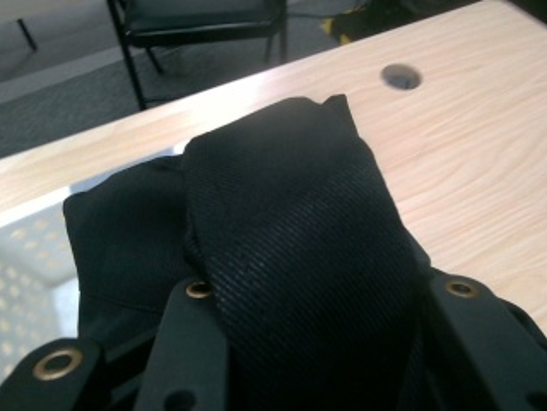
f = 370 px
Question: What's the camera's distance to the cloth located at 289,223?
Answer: 2.9in.

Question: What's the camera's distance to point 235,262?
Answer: 2.7in.

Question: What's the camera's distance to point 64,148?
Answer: 15.4in.

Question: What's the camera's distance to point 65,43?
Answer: 60.2in.

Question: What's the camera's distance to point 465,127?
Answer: 16.1in.

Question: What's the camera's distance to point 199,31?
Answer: 36.4in.

